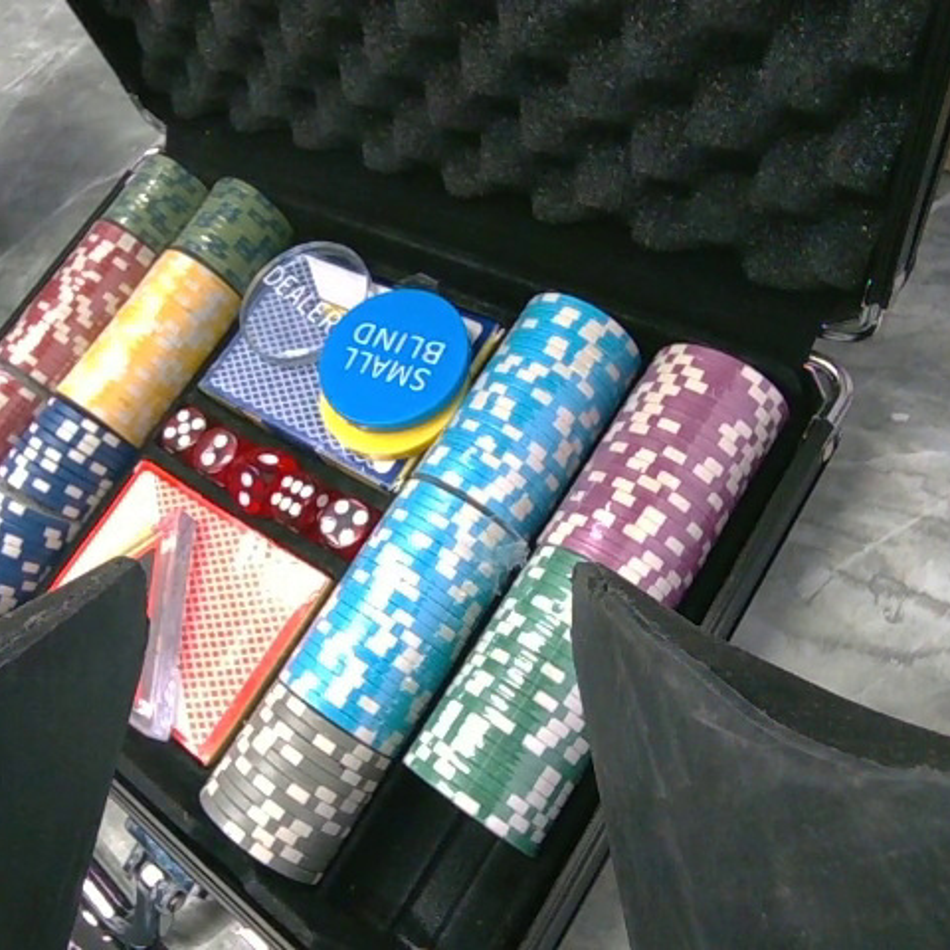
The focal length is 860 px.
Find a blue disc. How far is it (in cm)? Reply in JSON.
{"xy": [398, 345], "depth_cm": 27.3}
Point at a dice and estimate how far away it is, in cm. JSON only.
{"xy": [189, 424], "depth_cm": 30.5}
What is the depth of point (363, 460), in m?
0.273
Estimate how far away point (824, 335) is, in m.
0.227
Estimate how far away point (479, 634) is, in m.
0.236
